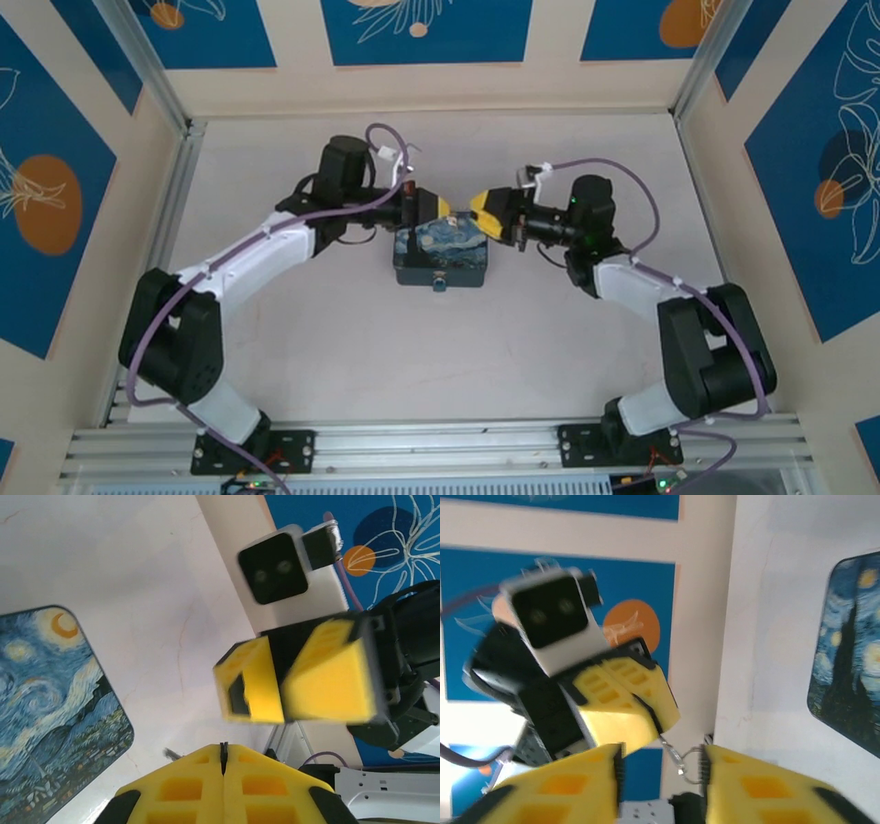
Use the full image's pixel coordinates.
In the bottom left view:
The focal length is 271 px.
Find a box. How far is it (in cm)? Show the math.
Pixel: (48, 715)
Endpoints: (66, 609), (66, 803)
Size in the image = 803 - 609 = 194 px
Real size ~ 13.8 cm
Distance from the camera = focal length * real size / size in the image = 271 * 13.8 / 194 = 19.3 cm
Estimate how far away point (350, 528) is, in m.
0.545
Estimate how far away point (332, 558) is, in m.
0.170
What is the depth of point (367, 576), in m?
0.567
